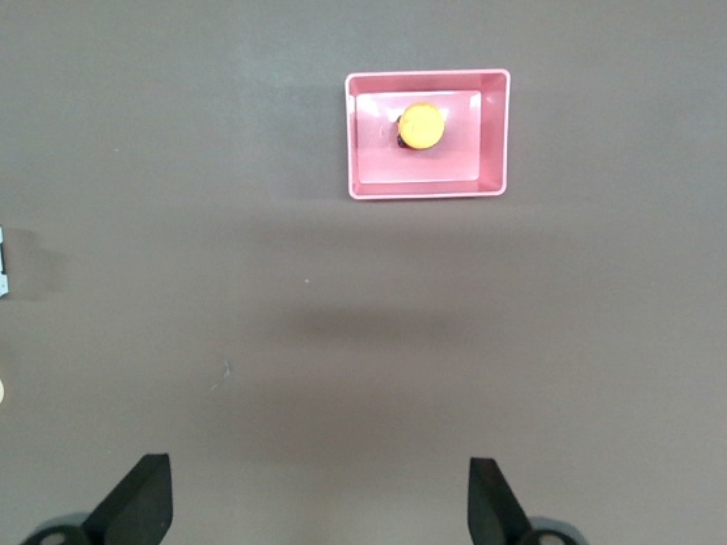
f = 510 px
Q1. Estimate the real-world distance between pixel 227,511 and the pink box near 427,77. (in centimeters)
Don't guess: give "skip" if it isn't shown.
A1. Approximately 55.4 cm

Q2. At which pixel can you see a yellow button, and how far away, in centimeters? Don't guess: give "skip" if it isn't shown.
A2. 421,126, 44.2 cm

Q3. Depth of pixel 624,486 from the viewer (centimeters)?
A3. Approximately 62.5 cm

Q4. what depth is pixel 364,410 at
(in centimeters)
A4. Approximately 59.6 cm

